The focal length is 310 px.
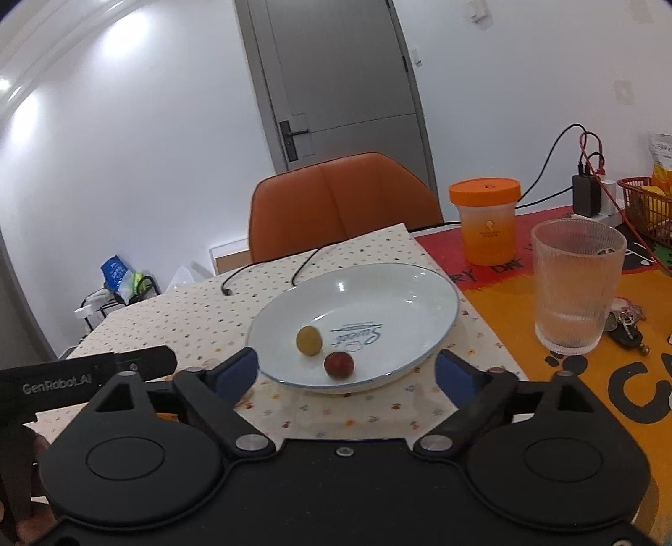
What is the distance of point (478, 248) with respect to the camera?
1.324ft

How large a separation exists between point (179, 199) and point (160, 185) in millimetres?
167

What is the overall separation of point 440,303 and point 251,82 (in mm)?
1733

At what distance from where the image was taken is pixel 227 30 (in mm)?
1315

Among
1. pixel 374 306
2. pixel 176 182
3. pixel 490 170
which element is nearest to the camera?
pixel 374 306

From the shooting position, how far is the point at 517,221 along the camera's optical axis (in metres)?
0.530

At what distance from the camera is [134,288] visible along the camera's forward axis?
1.689 meters

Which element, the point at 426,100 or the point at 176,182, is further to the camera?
the point at 176,182

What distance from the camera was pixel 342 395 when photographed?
0.254 meters

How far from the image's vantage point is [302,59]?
4.739 ft

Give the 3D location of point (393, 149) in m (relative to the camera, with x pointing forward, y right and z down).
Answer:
(1.695, 0.277, -0.737)

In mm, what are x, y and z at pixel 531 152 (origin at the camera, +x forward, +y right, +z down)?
(823, 602, -403)

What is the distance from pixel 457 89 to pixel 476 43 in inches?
12.07

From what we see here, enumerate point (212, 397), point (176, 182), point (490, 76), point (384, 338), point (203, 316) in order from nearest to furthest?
1. point (212, 397)
2. point (384, 338)
3. point (203, 316)
4. point (490, 76)
5. point (176, 182)

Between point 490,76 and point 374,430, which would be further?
point 490,76

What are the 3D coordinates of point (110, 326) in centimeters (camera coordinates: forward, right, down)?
(52.4, -50.1, 10.4)

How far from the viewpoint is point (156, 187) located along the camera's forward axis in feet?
5.355

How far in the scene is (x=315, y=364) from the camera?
29.5 centimetres

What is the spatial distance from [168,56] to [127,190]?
35.19 inches

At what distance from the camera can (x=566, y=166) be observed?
0.683 meters

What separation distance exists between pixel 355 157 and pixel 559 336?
2.307 feet

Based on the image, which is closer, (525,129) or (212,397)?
(212,397)

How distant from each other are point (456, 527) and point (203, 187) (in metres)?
1.941
